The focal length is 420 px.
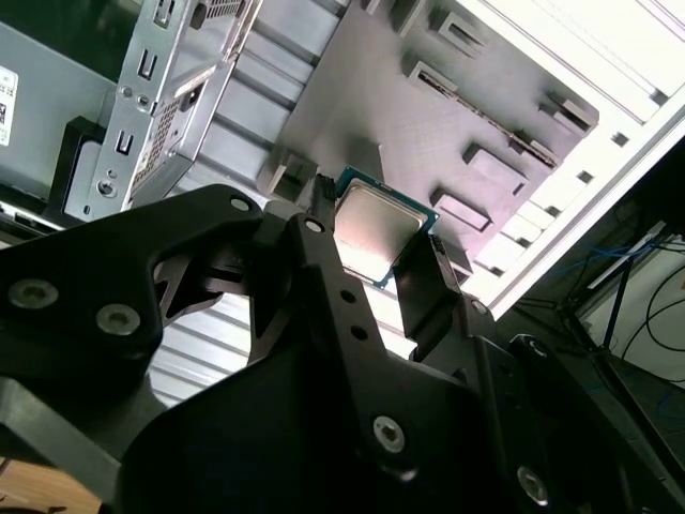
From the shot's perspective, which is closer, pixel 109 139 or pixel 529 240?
pixel 109 139

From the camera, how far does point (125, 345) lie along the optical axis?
0.063 metres

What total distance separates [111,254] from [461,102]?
12.00 inches

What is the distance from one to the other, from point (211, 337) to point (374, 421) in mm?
454

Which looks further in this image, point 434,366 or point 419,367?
point 434,366

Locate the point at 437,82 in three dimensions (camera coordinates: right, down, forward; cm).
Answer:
(7.0, -12.5, 30.8)

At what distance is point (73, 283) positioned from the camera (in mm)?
68

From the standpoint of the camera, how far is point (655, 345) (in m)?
1.458

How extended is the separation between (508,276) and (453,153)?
15.5 centimetres

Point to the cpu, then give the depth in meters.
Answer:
(377,227), 0.152 meters

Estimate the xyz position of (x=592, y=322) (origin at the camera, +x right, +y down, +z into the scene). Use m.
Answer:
(0.821, 0.223, 1.374)

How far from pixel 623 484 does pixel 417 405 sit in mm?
43

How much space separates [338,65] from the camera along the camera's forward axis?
32.5 centimetres

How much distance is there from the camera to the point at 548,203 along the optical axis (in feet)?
1.288

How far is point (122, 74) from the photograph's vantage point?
0.173 metres

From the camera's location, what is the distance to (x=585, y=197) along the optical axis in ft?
1.274

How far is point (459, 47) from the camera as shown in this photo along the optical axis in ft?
0.969
